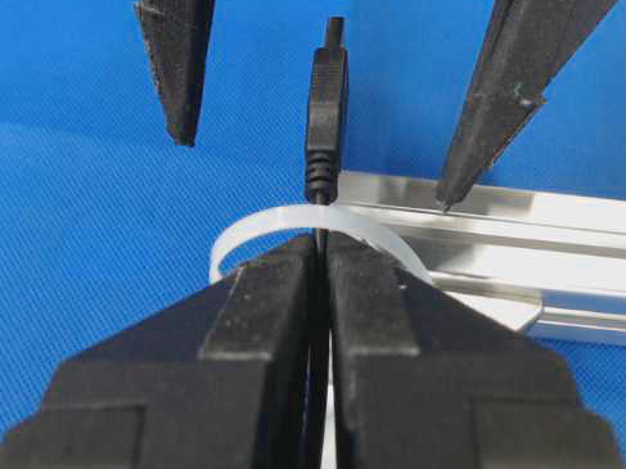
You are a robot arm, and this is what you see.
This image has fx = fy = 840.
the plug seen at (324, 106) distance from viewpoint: 15 cm
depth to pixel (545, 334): 22 cm
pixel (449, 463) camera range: 8 cm
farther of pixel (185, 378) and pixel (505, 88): Pixel (505, 88)
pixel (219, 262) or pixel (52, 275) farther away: Pixel (52, 275)
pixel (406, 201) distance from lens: 21 cm
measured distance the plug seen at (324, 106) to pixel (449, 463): 8 cm
